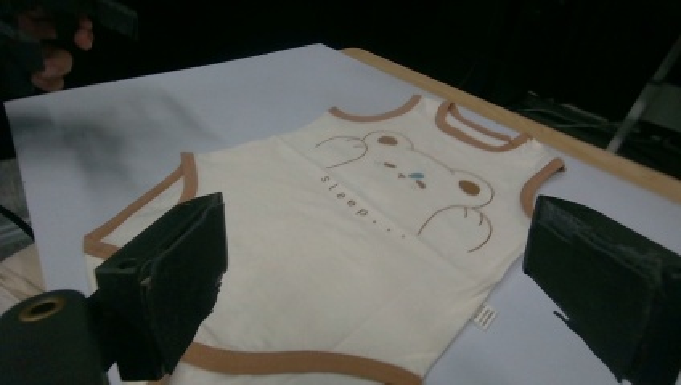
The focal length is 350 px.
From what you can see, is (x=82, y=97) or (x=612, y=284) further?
(x=82, y=97)

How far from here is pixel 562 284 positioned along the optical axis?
0.254ft

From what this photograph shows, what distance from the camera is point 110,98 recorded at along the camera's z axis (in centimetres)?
46.6

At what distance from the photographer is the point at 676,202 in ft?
1.270

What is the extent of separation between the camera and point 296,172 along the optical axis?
0.356m

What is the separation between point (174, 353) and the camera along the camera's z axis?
66mm

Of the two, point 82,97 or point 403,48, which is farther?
point 403,48

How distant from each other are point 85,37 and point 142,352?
1.252ft

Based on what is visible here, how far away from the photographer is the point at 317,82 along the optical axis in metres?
0.541

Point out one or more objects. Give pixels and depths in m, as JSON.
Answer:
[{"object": "small white label", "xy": [484, 316], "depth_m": 0.239}]

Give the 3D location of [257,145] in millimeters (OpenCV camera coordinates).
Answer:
(-92, -53, 391)

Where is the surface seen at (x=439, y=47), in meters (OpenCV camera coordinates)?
(0.460, -0.672, 1.613)

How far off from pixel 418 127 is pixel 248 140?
0.211 m

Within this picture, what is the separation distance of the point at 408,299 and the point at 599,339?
185mm

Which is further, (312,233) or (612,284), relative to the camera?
(312,233)

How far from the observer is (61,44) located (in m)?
0.329

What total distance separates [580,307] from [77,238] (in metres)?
0.330

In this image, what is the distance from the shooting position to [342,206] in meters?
0.319
